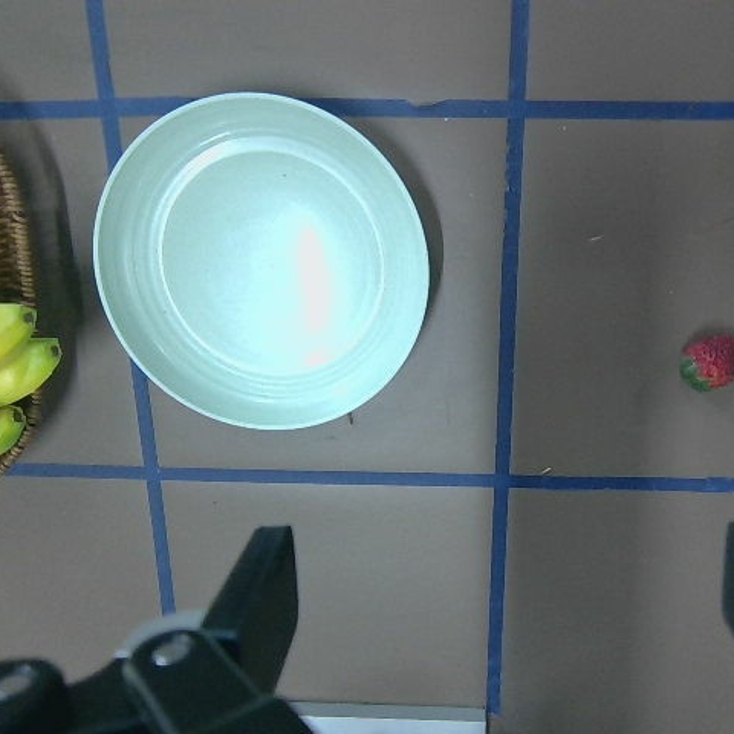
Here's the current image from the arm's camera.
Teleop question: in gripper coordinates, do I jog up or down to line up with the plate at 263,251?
It's up.
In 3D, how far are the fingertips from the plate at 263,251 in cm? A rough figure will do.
Looks like 32cm.
